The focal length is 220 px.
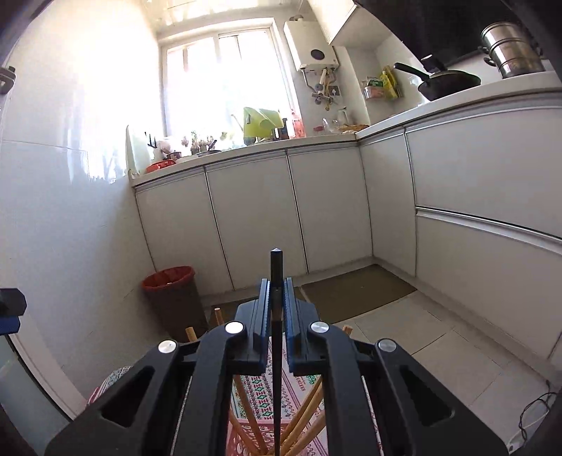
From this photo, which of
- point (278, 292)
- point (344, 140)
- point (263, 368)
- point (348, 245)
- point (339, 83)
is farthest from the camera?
point (339, 83)

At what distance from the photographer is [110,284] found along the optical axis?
0.614 meters

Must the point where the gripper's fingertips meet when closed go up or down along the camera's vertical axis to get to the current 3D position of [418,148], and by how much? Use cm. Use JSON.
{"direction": "up", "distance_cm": 34.9}

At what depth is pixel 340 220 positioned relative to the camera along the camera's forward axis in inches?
44.29

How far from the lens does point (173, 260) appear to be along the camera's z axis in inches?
40.89

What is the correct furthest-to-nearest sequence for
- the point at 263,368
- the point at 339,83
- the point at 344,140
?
1. the point at 339,83
2. the point at 344,140
3. the point at 263,368

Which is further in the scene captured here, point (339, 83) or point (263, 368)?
point (339, 83)

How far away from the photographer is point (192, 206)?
1.001 metres

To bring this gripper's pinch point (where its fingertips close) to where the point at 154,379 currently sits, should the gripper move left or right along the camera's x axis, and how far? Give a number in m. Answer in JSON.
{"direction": "left", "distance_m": 0.040}

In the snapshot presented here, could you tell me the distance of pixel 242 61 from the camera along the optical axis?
1430 millimetres

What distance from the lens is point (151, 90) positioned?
3.926ft

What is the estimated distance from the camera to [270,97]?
1.515 m

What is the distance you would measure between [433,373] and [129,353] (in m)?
1.041

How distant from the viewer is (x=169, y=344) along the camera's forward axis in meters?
0.066

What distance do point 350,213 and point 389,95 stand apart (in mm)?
947

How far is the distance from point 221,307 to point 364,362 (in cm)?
115.9

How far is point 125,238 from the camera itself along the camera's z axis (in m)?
0.799

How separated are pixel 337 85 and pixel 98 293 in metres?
2.024

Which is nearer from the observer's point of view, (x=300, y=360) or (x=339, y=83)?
(x=300, y=360)

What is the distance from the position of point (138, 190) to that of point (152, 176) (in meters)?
0.116

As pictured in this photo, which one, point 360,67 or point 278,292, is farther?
point 360,67

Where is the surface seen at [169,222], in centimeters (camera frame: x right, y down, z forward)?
(-54.7, -4.7, 99.8)

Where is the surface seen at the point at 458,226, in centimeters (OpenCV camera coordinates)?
(60.2, -1.9, 53.2)

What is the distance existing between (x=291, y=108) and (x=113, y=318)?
1.773 m

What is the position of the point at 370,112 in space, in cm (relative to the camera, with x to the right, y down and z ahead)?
(65.1, -84.4, 125.2)

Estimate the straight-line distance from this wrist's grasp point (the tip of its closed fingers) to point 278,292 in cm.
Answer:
1.1

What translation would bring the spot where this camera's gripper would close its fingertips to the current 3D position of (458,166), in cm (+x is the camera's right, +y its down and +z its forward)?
(56.4, -24.1, 34.6)
